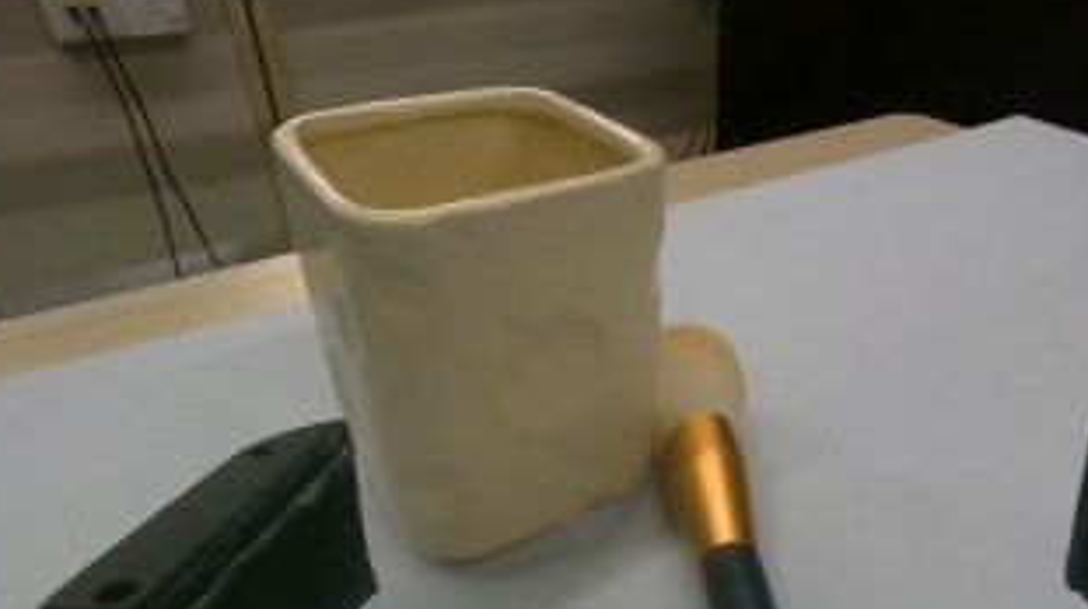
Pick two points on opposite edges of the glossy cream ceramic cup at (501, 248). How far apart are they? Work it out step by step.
True span ≈ 13.0 cm
Endpoints: (460, 91), (573, 517)
Span in pixels = sqrt((573 - 460)^2 + (517 - 91)^2) = 441 px
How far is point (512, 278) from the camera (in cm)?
17.0
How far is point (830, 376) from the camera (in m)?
0.30
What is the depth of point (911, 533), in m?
0.23
